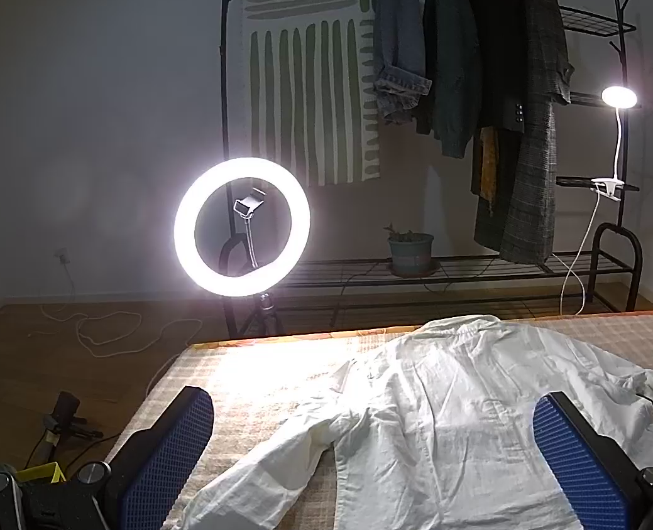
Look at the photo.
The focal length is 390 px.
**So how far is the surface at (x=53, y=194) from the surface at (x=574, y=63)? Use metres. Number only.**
2.677

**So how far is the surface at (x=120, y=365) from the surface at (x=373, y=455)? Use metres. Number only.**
1.190

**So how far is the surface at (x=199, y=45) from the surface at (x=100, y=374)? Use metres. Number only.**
1.378

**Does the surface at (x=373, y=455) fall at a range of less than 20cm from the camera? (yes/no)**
No

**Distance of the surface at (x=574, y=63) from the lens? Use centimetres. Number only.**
128.4

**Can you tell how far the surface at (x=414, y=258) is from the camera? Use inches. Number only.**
48.0

